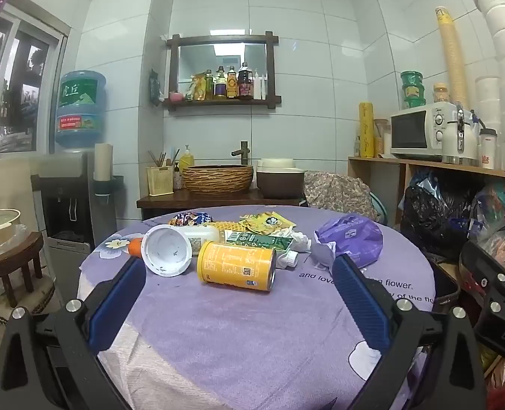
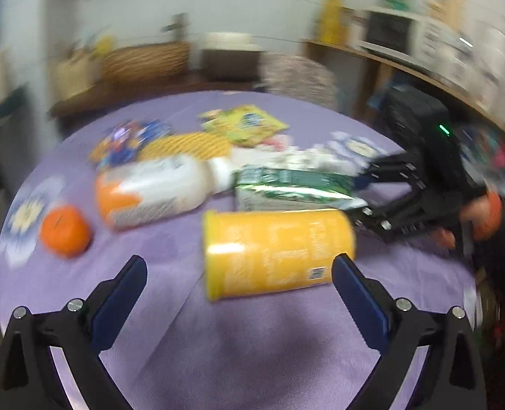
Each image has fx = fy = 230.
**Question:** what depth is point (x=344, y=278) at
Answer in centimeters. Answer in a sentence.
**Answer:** The depth is 9.9 cm.

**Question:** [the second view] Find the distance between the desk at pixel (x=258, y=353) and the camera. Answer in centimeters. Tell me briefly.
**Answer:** 15.0 cm.

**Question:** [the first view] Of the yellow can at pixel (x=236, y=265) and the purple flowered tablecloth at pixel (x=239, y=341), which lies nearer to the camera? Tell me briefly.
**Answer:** the purple flowered tablecloth

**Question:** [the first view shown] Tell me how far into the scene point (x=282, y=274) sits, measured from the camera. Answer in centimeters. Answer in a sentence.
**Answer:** I'd estimate 39.2 cm.

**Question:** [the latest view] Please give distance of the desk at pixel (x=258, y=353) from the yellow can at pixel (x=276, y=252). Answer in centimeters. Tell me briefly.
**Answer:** About 8.3 cm.

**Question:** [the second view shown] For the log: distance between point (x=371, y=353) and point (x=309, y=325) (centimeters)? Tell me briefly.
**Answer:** Looks like 6.7 cm.

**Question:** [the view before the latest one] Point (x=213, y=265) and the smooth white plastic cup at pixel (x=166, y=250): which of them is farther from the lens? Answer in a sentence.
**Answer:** That would be the smooth white plastic cup at pixel (x=166, y=250).

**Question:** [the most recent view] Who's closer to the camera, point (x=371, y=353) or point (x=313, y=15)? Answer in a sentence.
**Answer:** Point (x=371, y=353) is the nearer one.

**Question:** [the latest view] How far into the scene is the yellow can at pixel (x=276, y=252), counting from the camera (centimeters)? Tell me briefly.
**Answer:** Close to 15.4 cm.

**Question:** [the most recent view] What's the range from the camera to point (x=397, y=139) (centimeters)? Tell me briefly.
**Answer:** Looks like 72.9 cm.

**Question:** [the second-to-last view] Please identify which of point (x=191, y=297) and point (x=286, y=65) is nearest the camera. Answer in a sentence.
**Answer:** I'd say point (x=191, y=297).

